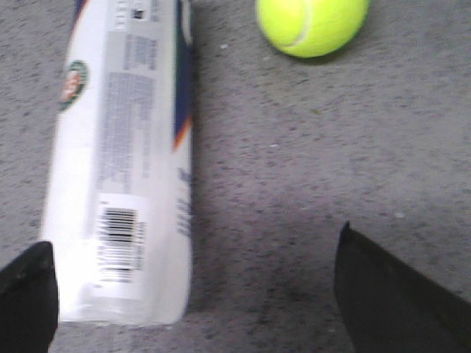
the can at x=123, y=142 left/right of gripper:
left
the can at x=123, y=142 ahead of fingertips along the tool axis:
85 mm
